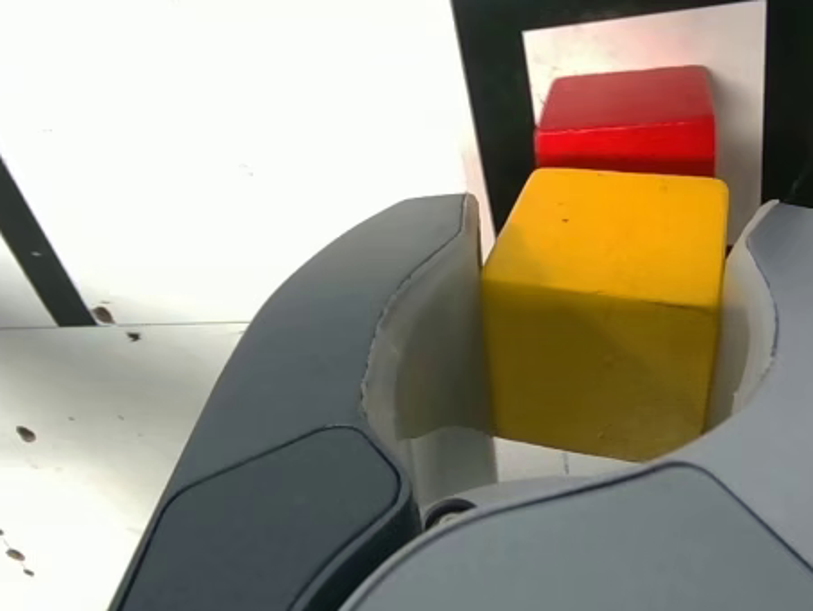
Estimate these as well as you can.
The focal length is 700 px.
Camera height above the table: 190 millimetres.
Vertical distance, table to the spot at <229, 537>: 153 millimetres.
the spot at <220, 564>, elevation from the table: 156 millimetres.
